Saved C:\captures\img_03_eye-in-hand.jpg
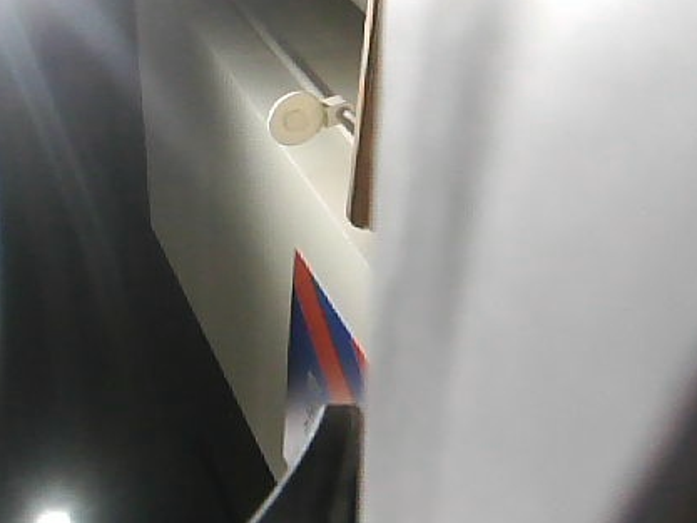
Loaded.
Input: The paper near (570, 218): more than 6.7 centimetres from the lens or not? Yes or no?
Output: No.
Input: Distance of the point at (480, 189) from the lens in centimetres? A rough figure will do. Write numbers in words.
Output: Five centimetres.
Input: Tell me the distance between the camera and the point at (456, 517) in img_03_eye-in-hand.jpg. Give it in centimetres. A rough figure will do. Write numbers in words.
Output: Six centimetres.
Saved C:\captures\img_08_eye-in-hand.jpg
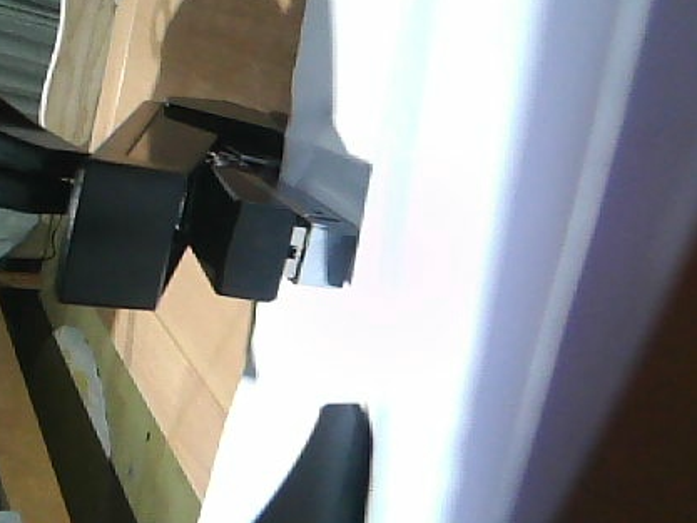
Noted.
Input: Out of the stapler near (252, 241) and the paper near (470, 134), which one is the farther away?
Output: The stapler.
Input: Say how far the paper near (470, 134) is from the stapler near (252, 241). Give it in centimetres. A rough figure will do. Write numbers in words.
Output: Nine centimetres.
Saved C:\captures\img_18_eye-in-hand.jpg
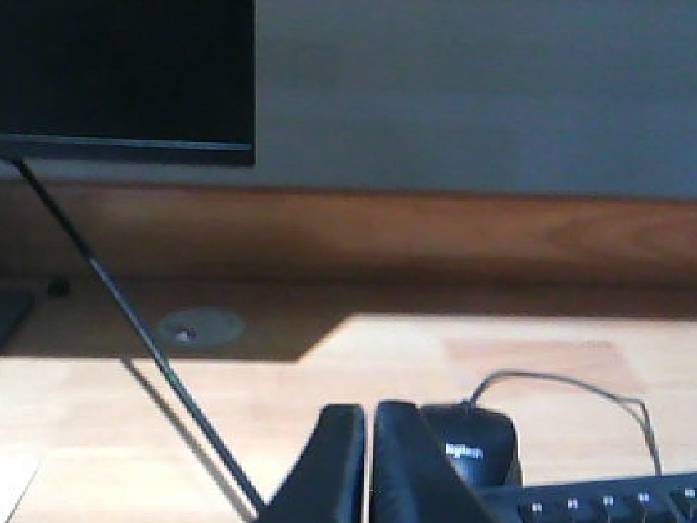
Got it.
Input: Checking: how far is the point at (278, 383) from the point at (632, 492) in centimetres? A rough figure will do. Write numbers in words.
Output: Twenty-four centimetres.
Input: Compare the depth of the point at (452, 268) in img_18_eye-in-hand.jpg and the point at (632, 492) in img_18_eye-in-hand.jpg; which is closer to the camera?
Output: The point at (632, 492) in img_18_eye-in-hand.jpg.
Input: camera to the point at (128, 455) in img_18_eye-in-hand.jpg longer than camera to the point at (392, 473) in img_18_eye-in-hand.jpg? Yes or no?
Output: Yes.
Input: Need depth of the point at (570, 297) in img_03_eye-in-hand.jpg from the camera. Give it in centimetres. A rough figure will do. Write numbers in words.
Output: Four centimetres.
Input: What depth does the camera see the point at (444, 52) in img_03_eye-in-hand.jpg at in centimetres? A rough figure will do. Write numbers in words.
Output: Six centimetres.
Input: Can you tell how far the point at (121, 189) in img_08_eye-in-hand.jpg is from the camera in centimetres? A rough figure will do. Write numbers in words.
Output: Sixteen centimetres.
